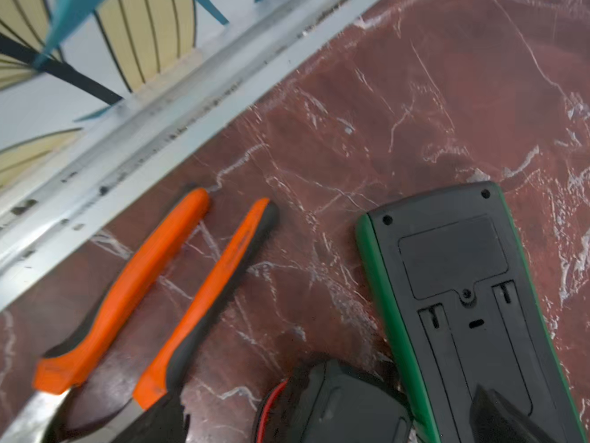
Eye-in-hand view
Determine which is closer to the fingertips between the black multimeter at (333, 429) and the green-edged multimeter at (458, 313). Tell me briefly.
=> It's the black multimeter that's closer.
